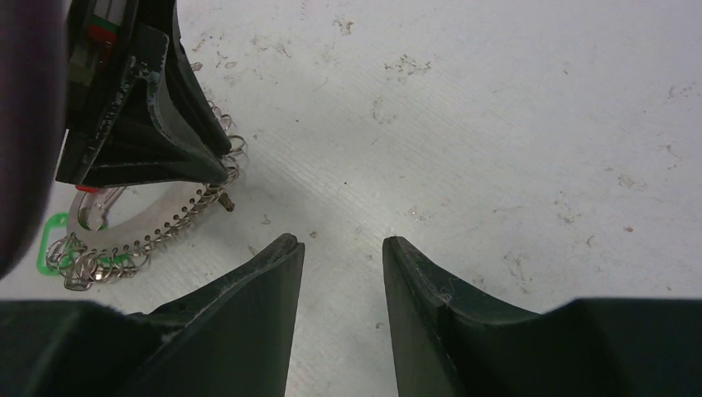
Query: What's the depth of the silver key near (96, 221) in this frame?
Result: 0.276 metres
Query: Say whether the arm needs to shift left or right to align with the silver key near (96, 221).
Result: Left
